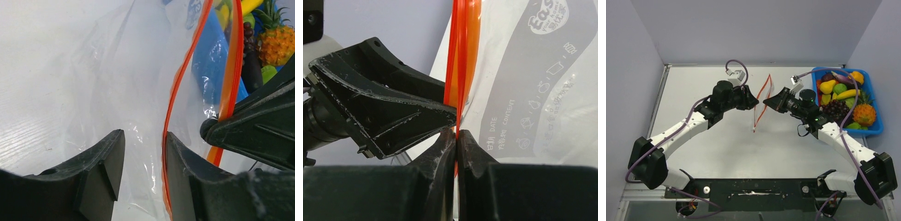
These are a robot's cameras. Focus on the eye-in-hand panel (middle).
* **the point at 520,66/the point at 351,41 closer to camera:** point at 520,66
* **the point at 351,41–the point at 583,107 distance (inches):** 26.3
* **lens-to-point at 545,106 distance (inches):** 12.9
